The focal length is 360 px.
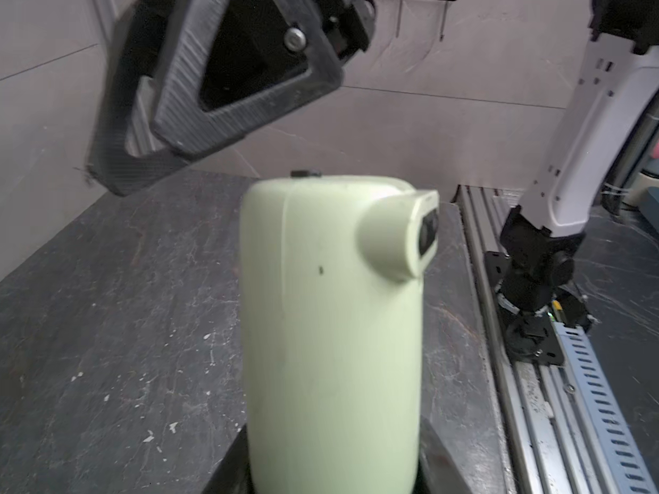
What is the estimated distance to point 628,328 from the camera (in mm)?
510

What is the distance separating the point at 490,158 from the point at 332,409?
0.79 m

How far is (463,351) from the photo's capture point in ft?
1.56

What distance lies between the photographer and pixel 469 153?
0.74m

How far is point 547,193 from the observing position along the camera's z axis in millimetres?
402

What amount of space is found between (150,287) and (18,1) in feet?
1.45

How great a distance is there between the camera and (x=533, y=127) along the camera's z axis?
0.70 meters

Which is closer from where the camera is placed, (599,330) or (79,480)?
(79,480)

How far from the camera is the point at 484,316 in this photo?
0.53 metres

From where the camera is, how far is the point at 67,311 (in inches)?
19.63

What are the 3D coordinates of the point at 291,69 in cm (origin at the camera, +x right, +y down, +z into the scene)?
(-1.4, -6.3, 13.5)

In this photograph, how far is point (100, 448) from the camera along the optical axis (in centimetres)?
37.4

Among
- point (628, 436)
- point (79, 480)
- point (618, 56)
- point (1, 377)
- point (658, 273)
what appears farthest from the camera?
point (658, 273)

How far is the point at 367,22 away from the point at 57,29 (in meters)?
0.70

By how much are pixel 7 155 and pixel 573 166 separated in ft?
2.49

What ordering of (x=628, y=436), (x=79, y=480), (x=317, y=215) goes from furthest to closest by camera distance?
(x=628, y=436)
(x=79, y=480)
(x=317, y=215)

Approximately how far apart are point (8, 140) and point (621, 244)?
3.406 ft

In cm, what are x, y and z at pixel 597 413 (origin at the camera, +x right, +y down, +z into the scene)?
(31.6, 18.4, 41.6)

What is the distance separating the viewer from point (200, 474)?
36.0cm

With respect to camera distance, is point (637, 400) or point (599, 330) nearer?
point (637, 400)

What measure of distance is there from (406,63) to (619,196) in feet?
1.65

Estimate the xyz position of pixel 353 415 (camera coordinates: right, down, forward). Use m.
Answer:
(0.004, 0.027, 0.062)

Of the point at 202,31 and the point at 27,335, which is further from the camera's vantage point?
the point at 27,335
